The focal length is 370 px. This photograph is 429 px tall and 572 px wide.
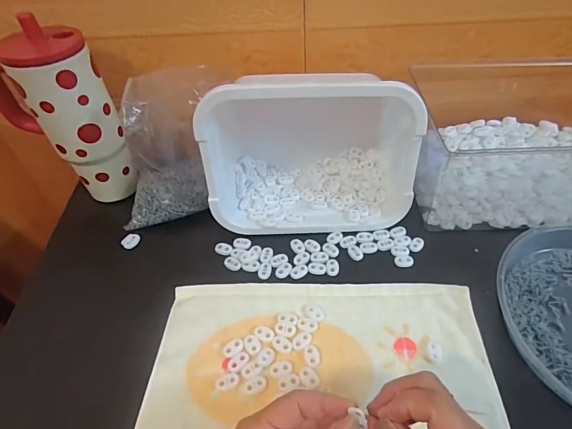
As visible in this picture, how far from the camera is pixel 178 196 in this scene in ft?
1.656

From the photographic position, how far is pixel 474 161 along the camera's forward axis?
19.96 inches

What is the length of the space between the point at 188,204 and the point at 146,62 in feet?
0.651

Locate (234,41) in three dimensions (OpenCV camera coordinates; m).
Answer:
(-0.067, -0.230, 0.495)

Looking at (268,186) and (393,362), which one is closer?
(393,362)

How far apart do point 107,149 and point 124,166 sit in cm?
3.9

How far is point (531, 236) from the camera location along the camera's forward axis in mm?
422

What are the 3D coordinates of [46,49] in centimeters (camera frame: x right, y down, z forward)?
(-26.1, -18.0, 42.3)

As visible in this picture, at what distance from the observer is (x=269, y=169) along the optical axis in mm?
559

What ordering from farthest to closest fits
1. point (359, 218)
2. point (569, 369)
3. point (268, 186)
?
1. point (268, 186)
2. point (359, 218)
3. point (569, 369)

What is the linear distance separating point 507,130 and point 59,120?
1.971 feet

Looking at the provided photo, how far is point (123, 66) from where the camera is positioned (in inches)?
20.28

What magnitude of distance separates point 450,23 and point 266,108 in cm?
27.1

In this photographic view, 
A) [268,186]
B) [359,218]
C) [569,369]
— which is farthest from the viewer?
[268,186]

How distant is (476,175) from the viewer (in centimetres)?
49.8

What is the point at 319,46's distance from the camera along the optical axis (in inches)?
19.79

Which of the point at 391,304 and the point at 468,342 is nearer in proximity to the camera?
the point at 468,342

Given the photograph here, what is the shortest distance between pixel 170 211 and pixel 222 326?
0.580 ft

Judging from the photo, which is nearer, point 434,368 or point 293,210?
point 434,368

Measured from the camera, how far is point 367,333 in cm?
38.6

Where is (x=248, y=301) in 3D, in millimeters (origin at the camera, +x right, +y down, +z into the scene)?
(-41, 100, 424)

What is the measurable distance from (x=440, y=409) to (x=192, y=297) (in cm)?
29.6

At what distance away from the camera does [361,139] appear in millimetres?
534
